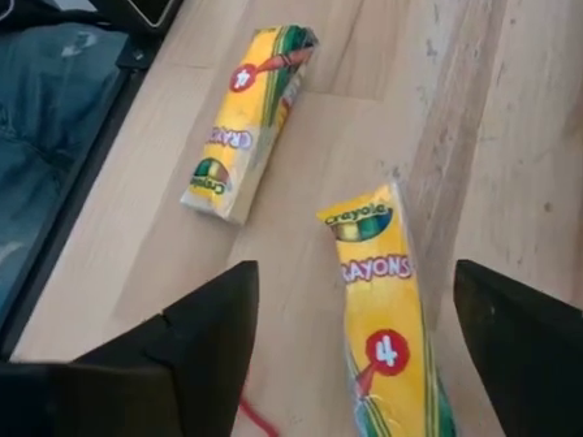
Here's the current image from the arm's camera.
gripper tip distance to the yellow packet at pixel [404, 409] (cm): 5.9
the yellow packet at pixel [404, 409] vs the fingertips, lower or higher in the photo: lower
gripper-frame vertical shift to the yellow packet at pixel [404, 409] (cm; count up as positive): -5.5
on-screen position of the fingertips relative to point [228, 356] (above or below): above
